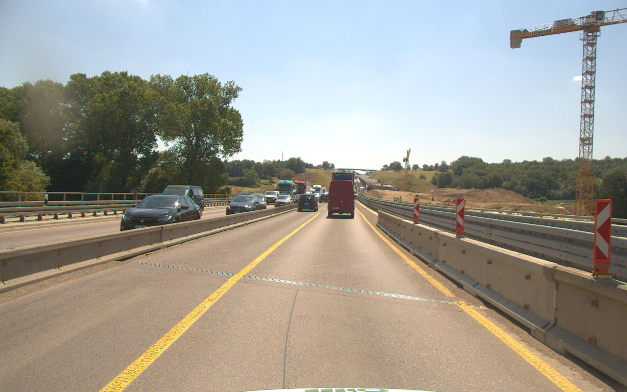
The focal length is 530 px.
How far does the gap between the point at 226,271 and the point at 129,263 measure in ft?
7.77

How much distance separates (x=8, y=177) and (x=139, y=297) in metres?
78.9

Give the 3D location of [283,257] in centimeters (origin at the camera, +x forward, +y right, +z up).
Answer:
(1297, -87, -153)

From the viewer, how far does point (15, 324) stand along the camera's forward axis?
5.95 metres

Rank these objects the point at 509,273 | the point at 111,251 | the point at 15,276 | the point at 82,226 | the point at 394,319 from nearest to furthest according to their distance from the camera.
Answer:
the point at 394,319 → the point at 509,273 → the point at 15,276 → the point at 111,251 → the point at 82,226

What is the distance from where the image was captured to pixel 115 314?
21.4 feet

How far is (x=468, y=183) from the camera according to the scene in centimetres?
998

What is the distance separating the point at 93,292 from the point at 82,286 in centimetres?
50

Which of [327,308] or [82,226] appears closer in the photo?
[327,308]

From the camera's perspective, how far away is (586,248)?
280 inches

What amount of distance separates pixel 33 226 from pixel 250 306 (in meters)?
17.7

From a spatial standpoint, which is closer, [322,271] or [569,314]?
[569,314]

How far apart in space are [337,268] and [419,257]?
11.0ft

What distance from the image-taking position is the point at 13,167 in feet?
251

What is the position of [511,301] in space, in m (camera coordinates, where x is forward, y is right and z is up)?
(6.98, 2.56, -1.36)

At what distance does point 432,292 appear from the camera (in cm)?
866

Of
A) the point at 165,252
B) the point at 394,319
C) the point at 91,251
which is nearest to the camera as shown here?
the point at 394,319

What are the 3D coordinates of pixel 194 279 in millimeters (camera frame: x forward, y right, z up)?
(9201, -2173, -1442)

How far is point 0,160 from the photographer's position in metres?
75.2

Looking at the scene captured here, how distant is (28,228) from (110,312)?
17.4 m

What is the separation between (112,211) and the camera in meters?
34.5

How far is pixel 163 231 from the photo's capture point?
14.4 meters

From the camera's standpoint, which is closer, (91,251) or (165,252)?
(91,251)
